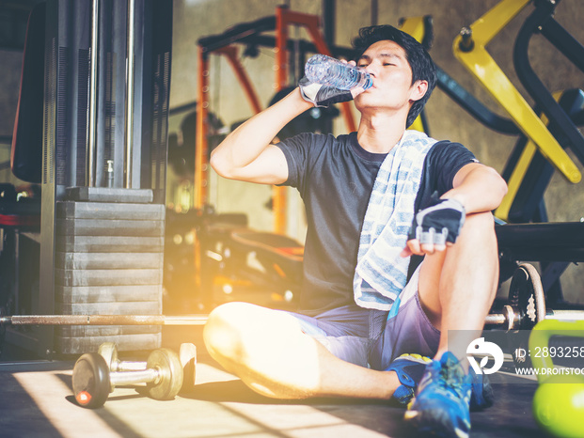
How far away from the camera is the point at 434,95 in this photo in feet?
19.8

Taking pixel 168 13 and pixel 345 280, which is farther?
pixel 168 13

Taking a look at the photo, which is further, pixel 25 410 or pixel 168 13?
pixel 168 13

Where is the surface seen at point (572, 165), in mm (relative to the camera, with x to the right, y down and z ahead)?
(1390, -264, 3353)

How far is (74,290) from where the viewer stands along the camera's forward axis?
2.31 m

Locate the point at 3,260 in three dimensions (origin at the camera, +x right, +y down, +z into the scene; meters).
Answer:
(-1.20, 0.17, 2.84)

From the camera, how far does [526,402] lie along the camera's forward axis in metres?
1.77

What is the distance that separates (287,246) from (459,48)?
1.71m

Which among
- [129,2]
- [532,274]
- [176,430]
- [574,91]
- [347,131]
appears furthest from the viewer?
[347,131]

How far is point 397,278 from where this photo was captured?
1.64 metres

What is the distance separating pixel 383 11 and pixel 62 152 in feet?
15.9

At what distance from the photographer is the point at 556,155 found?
3.35 meters

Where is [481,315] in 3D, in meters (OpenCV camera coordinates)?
(0.40, 0.20, 1.42)

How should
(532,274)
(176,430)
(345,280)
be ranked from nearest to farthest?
(176,430), (345,280), (532,274)

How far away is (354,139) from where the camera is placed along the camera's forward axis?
180cm

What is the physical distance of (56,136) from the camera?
240 cm

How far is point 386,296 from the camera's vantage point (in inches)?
64.8

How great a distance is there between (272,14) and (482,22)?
5.21 metres

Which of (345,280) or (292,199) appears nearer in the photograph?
(345,280)

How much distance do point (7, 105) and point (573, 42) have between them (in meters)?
8.00

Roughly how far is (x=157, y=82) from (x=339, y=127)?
15.7ft

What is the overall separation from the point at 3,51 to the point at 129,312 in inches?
321

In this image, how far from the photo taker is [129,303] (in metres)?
2.39
